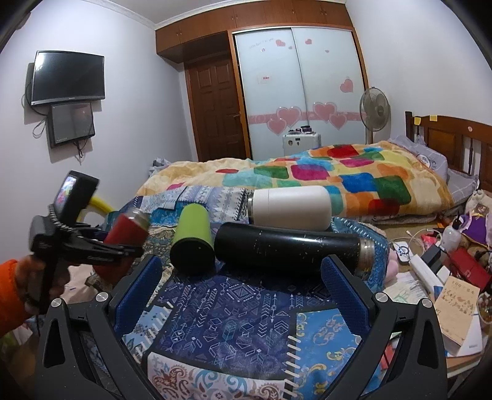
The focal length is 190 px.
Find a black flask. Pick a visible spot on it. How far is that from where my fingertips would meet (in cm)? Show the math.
Where the fingertips would meet: at (242, 256), depth ≈ 12.9 cm
Black flask: at (289, 251), depth ≈ 21.0 cm
Forward = object depth - fingertip depth = 21.0 - 12.9 = 8.1 cm
Right of the fingertips ≈ 5.5 cm
Down from the fingertips ≈ 1.7 cm
Distance = √(forward² + right² + down²) = √(8.1² + 5.5² + 1.7²) = 9.9 cm
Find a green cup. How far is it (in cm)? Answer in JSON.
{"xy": [193, 240], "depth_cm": 24.6}
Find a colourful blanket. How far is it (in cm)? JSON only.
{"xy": [338, 178], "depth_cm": 69.9}
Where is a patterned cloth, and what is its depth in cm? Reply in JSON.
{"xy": [246, 311], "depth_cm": 19.4}
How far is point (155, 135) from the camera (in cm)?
198.2
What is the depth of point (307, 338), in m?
0.146
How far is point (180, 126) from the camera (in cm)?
257.2
